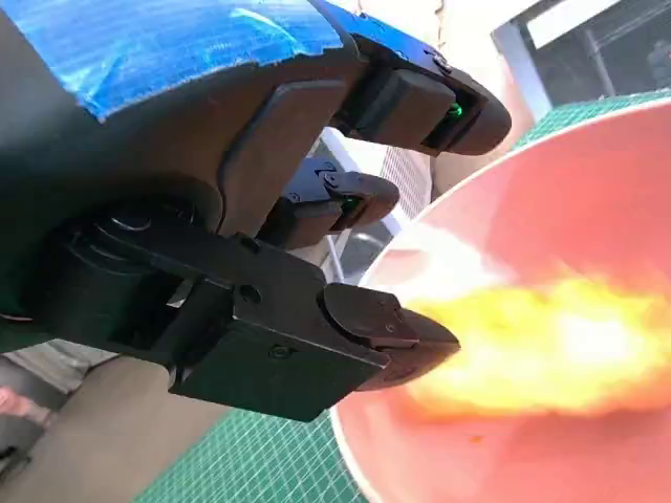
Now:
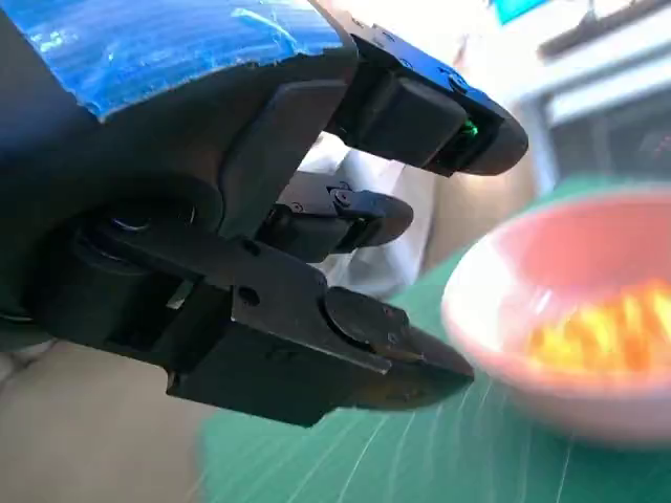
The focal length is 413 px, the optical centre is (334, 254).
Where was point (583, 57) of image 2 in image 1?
out of view
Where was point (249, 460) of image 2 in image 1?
out of view
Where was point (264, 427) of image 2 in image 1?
out of view
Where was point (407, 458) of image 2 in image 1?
out of view
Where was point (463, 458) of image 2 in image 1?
out of view
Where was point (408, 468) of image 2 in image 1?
out of view
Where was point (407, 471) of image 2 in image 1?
out of view
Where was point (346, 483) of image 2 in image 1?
out of view
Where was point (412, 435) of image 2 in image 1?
out of view
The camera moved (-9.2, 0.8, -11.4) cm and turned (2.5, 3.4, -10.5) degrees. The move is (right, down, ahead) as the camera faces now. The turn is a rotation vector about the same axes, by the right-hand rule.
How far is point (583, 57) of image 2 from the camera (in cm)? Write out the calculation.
In image 1: out of view, so can't triangulate
Depth by eye ≈ 90.7 cm
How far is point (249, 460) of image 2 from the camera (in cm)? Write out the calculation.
In image 1: out of view, so can't triangulate
Depth by eye ≈ 38.7 cm
